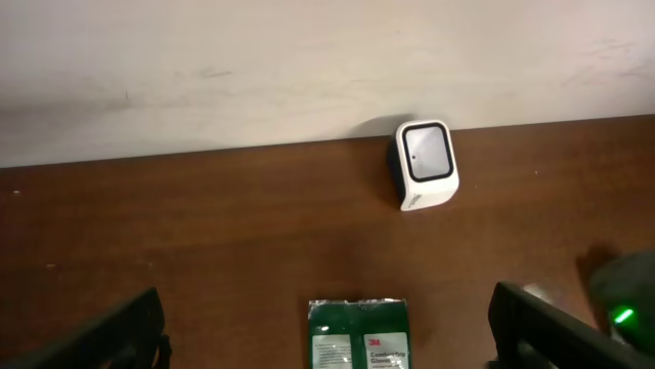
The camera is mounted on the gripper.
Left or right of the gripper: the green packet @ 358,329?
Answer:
right
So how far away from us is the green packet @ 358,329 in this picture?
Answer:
45.4cm, roughly.
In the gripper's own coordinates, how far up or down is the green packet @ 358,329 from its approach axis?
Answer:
You'd move 30.4cm down.
